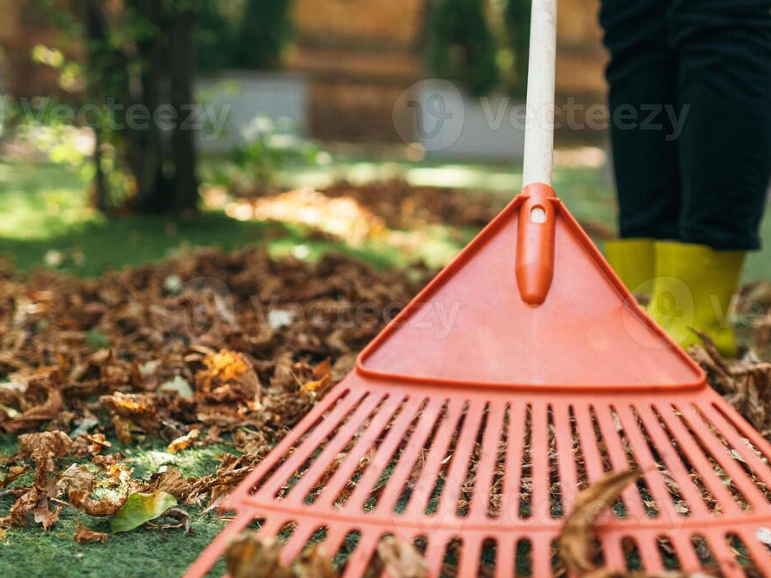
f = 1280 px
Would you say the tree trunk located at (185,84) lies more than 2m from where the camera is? yes
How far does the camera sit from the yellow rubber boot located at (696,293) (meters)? 1.891
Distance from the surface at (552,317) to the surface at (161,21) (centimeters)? 212.5
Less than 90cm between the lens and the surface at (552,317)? no
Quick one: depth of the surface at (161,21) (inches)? 129.4
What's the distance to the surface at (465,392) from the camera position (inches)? 59.1
